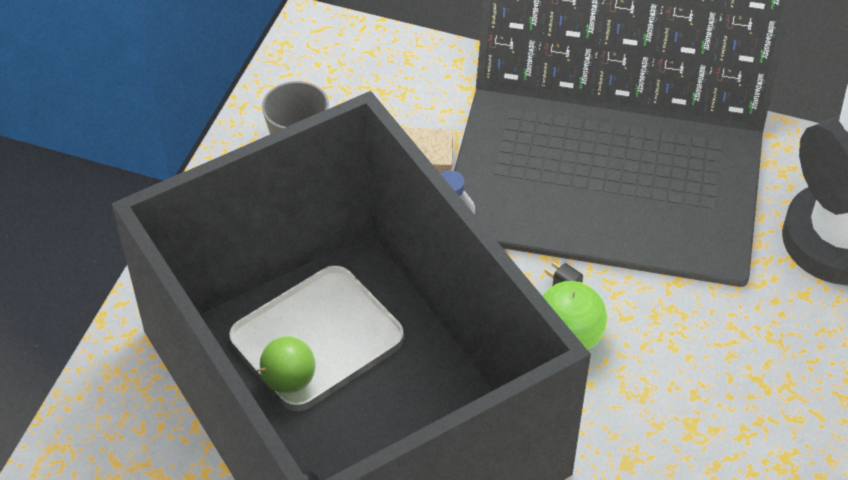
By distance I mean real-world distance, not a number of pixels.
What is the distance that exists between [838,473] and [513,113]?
59.5cm

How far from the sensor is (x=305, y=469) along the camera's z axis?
1.509 metres

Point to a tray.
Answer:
[328, 329]

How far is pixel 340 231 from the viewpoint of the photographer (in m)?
1.709

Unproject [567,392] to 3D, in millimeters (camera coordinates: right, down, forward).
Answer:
(135, 143, 1403)

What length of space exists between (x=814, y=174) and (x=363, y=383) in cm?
54.3

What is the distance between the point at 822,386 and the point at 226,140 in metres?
0.766

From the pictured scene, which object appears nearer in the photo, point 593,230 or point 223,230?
point 223,230

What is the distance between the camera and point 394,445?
1313 mm

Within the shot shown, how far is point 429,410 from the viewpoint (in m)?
1.592

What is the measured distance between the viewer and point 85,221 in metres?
2.654

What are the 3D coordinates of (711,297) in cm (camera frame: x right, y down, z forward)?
(32.5, 6.5, 168.9)

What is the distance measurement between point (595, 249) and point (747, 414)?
0.858 ft

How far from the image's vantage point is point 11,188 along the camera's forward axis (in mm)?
2703

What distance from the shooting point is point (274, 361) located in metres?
1.561

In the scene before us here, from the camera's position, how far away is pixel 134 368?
1630mm

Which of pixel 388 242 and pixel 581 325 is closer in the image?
pixel 581 325
